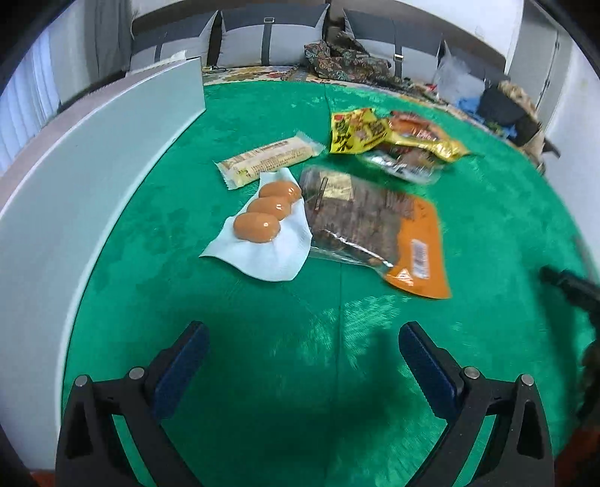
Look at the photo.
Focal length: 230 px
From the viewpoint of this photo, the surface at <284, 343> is 12.7 centimeters away.
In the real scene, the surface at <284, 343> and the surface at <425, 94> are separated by 122.1 centimeters, point to point.
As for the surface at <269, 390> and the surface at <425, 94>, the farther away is the surface at <425, 94>.
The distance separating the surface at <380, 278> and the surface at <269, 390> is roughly 10.3 centimeters.
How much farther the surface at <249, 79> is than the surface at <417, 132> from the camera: 39.4 centimeters.
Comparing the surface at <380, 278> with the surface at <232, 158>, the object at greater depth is the surface at <232, 158>.
